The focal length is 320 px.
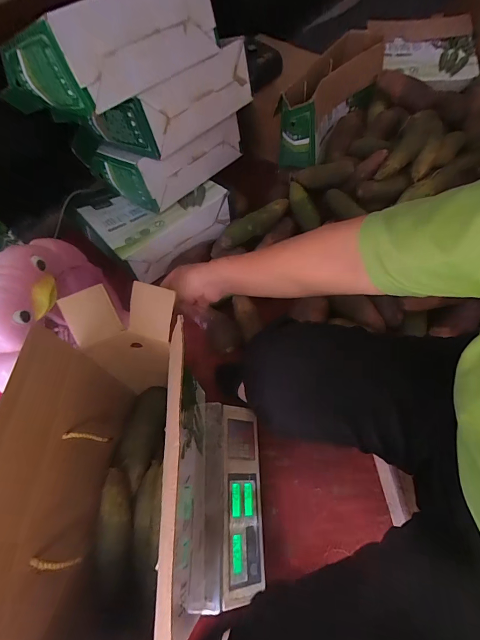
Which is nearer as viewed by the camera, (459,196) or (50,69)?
(459,196)

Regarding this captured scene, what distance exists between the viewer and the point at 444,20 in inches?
47.50

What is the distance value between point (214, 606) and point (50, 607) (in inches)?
10.86

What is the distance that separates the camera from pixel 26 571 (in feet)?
1.117

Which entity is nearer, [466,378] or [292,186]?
[466,378]

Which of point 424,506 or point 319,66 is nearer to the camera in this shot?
point 424,506

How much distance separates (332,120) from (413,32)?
0.513 m

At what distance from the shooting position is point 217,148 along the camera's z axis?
0.930 m

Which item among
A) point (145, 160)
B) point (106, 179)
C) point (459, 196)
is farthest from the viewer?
point (106, 179)

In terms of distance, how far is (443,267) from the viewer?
26.0 cm

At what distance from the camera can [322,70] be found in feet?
3.327

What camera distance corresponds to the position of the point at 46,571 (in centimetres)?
35.5

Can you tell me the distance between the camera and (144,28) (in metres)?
0.645

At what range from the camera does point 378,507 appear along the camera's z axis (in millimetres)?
647

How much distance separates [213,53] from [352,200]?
0.481 m

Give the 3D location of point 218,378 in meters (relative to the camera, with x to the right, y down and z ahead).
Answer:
(-0.047, 0.125, 0.681)

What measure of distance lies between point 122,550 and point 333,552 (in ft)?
1.290

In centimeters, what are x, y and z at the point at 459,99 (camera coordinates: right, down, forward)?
(73.4, -73.8, 105.8)

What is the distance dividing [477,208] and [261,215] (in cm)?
65.8

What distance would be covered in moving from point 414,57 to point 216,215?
0.983 m

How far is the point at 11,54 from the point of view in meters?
0.634

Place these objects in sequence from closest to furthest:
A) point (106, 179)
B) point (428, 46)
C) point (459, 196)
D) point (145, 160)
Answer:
point (459, 196), point (145, 160), point (106, 179), point (428, 46)

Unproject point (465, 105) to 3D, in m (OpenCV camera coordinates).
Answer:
(0.729, -0.694, 1.025)
